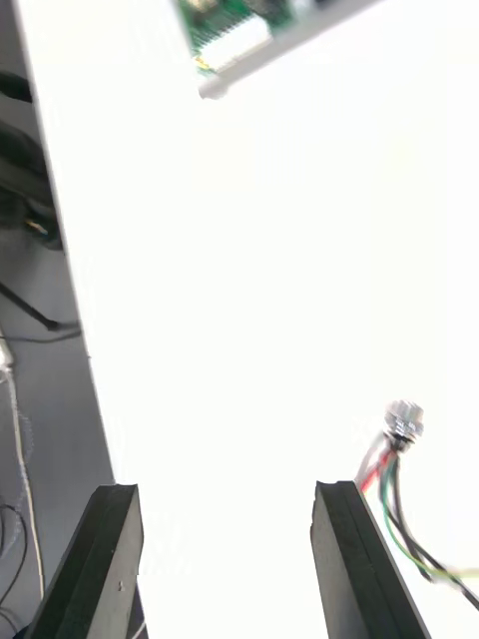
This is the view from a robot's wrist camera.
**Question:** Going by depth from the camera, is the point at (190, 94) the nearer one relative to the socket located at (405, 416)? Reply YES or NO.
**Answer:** NO

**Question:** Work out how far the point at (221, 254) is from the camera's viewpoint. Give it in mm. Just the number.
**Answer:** 462

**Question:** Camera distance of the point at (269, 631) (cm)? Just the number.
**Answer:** 38.1

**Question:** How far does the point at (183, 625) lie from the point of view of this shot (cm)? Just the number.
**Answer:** 41.0

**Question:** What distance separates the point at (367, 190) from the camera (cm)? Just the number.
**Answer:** 41.7

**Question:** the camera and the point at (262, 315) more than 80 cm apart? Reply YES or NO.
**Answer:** NO

